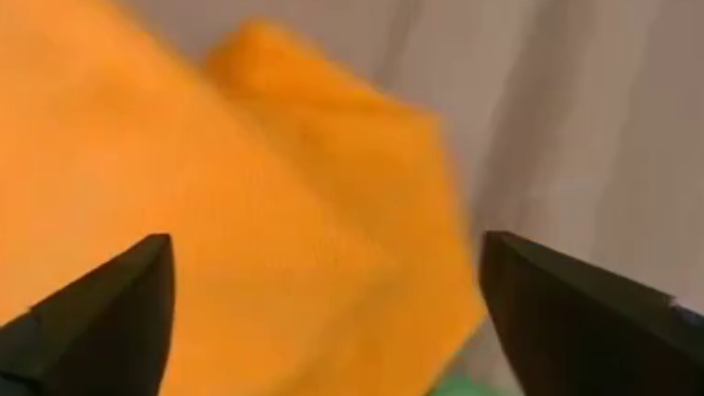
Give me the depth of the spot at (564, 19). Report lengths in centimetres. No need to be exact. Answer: 24 centimetres
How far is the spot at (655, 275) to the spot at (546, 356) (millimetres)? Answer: 184 millimetres
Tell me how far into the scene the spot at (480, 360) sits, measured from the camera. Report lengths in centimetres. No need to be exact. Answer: 24 centimetres
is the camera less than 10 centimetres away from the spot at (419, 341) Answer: no
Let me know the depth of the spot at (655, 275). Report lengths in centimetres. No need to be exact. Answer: 25 centimetres
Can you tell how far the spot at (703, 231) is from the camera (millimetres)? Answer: 255 millimetres
